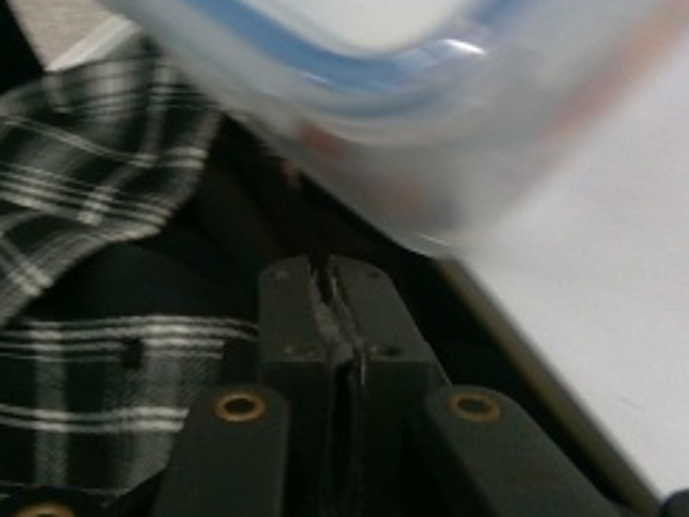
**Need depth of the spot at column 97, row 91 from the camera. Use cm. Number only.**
33.0

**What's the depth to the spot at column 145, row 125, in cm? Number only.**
30.7

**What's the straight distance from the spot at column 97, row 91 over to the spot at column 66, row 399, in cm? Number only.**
19.3

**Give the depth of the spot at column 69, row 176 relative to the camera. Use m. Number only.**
0.288

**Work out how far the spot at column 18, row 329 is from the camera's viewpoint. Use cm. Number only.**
21.8

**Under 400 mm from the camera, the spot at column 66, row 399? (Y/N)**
Y

